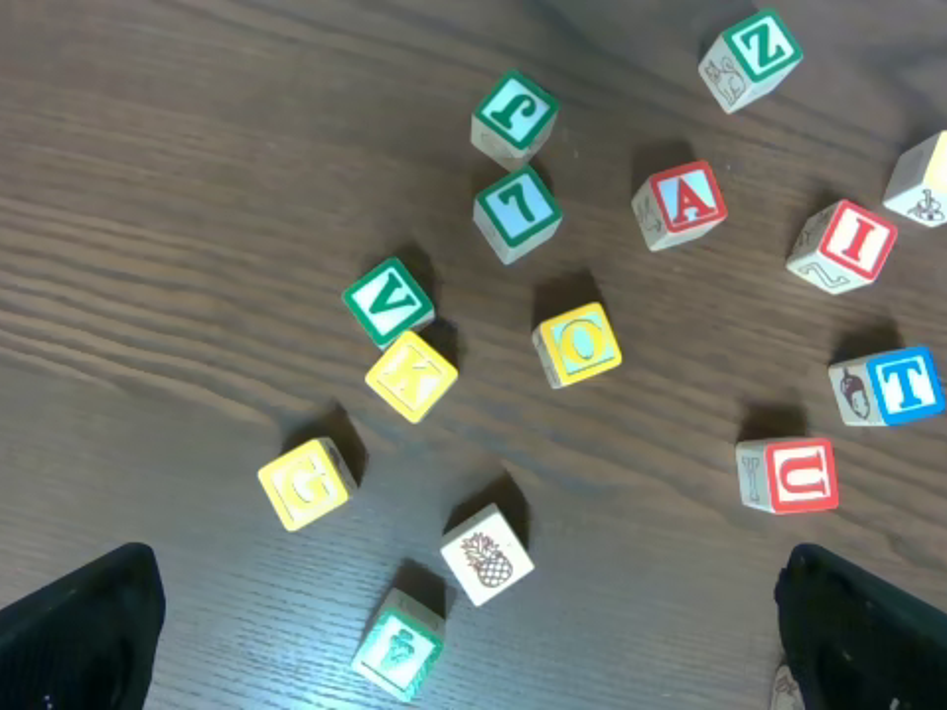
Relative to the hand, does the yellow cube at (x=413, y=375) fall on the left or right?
left

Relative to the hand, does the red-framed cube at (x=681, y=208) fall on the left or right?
right

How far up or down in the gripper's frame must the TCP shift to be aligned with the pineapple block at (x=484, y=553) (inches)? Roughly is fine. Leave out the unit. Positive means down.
5

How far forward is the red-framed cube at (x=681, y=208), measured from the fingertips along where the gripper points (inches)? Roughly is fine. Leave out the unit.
9

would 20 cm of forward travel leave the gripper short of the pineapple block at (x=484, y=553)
No.

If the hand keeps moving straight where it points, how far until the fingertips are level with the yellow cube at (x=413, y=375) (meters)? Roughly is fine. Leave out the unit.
0.18

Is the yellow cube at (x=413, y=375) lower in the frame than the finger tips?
No.

